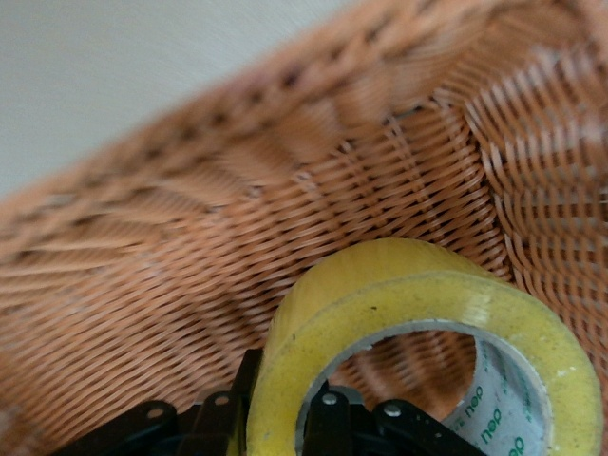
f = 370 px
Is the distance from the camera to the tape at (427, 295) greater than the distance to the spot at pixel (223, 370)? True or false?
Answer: False.
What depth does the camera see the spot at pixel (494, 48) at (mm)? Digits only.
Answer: 111
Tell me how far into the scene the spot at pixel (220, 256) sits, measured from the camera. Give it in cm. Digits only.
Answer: 17.0
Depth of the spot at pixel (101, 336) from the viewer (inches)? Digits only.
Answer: 7.3
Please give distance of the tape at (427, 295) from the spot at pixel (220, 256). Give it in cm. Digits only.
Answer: 10.0
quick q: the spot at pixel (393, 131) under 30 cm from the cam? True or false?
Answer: True.
